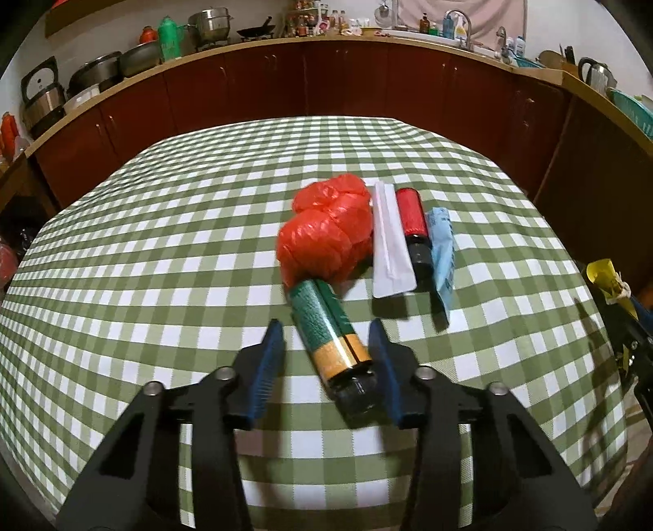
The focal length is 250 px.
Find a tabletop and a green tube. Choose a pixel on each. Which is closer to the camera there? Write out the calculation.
Tabletop: pixel (163, 245), depth ~ 18.1 cm
Green tube: pixel (331, 327), depth ~ 11.0 cm
Comparison: 11.0 < 18.1
Answer: green tube
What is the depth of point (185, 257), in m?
0.17
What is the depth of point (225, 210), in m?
0.20
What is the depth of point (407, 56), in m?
1.08
